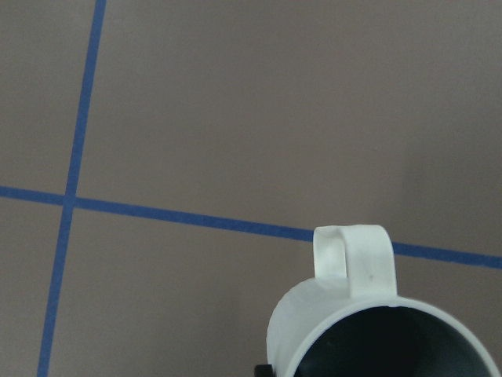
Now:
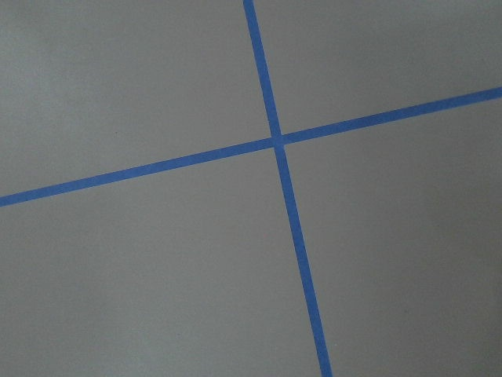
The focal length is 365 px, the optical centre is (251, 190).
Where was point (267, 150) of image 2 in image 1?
[57, 206]
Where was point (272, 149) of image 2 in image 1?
[61, 207]
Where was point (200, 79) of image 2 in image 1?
[21, 108]
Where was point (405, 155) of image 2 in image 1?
[189, 264]
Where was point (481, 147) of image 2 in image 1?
[268, 287]
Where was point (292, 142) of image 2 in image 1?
[85, 208]
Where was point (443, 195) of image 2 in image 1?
[210, 322]
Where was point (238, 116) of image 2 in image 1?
[42, 160]
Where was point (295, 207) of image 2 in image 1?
[62, 276]
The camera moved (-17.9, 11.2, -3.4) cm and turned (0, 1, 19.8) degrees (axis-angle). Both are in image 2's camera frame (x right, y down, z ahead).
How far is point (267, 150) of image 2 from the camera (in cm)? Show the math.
In image 1: (57, 206)
Lens distortion: small
Without the rotation = (57, 206) rotated by (0, -1, -19.8) degrees = (66, 273)
Disparity in x = 66 - 267 = -201 px
Pixels from centre = 66 - 251 = -185 px
Depth = (focal length * move right - pixels from centre * move ahead) / disparity = (365 * (-17.9) - (-185) * (-3.4)) / (-201) = (-6533.5 - 629) / (-201) = -7162.5 / (-201) = 35.6 cm
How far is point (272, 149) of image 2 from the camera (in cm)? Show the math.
In image 1: (61, 207)
Lens distortion: small
Without the rotation = (61, 207) rotated by (0, -1, -19.8) degrees = (70, 272)
Disparity in x = 70 - 272 = -202 px
Pixels from centre = 70 - 251 = -181 px
Depth = (focal length * move right - pixels from centre * move ahead) / disparity = (365 * (-17.9) - (-181) * (-3.4)) / (-202) = (-6533.5 - 615.4) / (-202) = -7148.9 / (-202) = 35.4 cm
